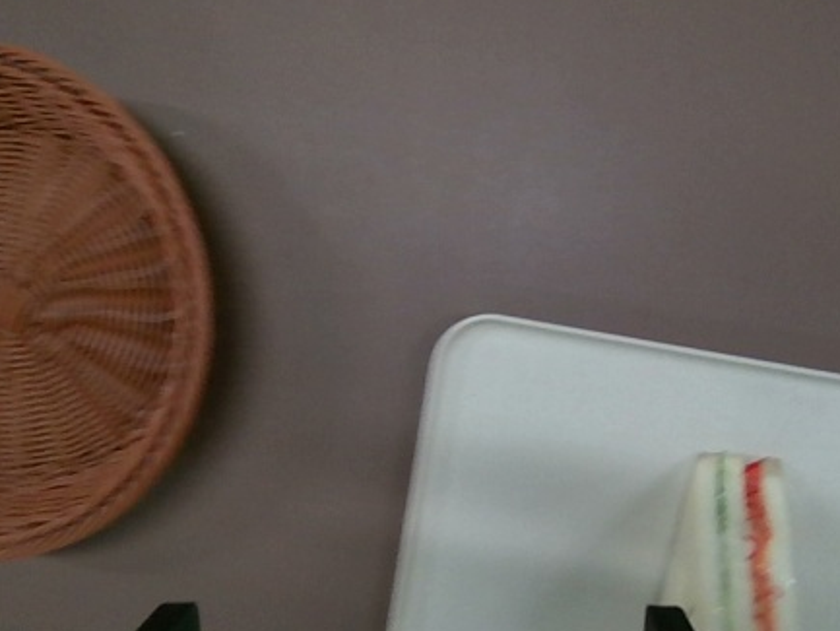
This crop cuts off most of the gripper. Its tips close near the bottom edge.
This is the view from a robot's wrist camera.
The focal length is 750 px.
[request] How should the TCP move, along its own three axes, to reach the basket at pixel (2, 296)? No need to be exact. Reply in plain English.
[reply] It's 282 mm to the left, 49 mm up and 310 mm forward.
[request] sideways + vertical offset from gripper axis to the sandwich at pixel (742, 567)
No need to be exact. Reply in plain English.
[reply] Aligning the claw with the sandwich at pixel (742, 567) in gripper coordinates takes 156 mm to the right and 97 mm down.
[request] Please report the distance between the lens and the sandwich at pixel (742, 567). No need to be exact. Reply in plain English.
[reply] The depth is 416 mm.
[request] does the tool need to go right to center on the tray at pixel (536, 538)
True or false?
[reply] true
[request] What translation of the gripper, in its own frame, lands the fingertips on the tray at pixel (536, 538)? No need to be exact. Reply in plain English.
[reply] In the end effector's own frame, reaching the tray at pixel (536, 538) takes a move of 46 mm to the right, 98 mm down and 286 mm forward.
